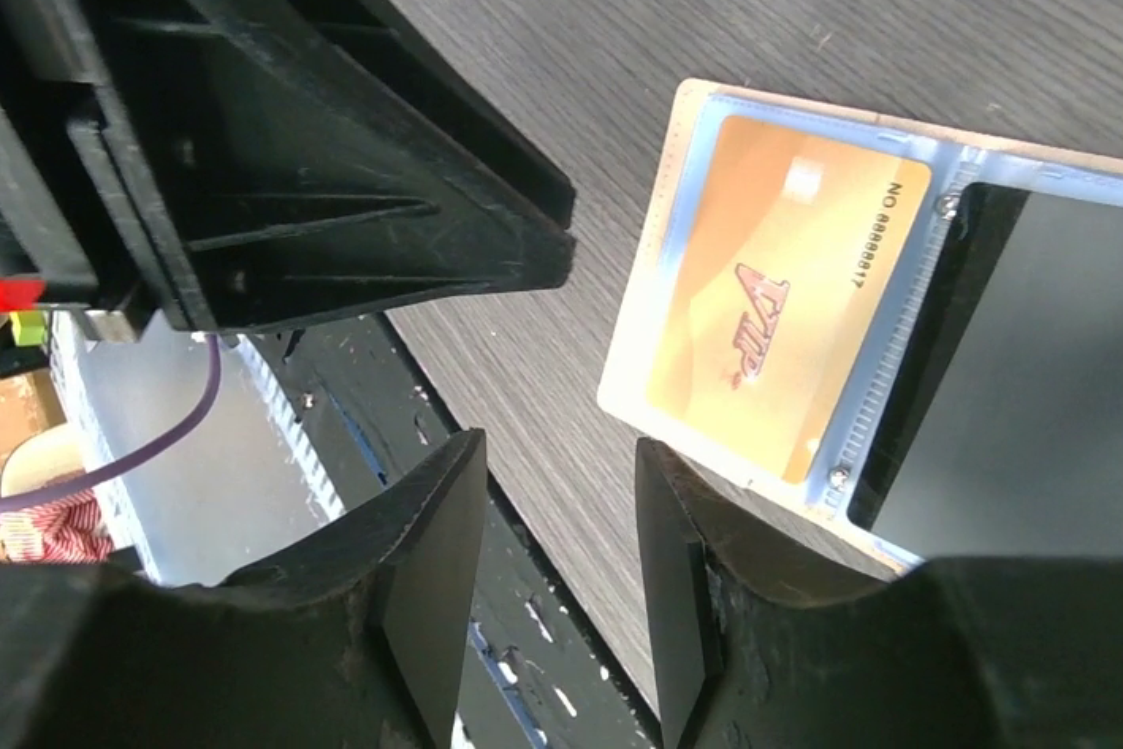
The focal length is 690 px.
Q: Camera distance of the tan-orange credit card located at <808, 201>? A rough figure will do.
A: 7 in
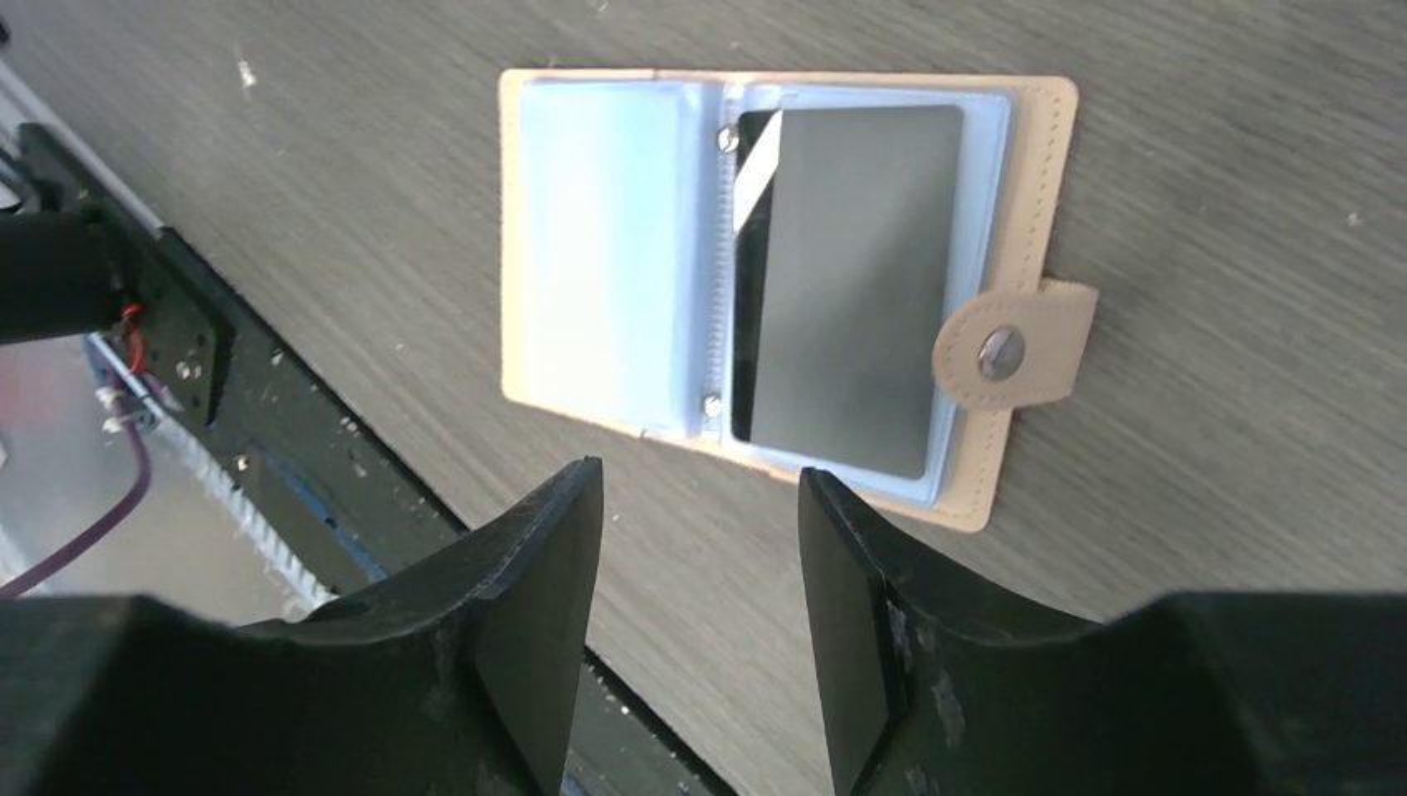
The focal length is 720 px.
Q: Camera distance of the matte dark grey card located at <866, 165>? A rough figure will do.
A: 6 in
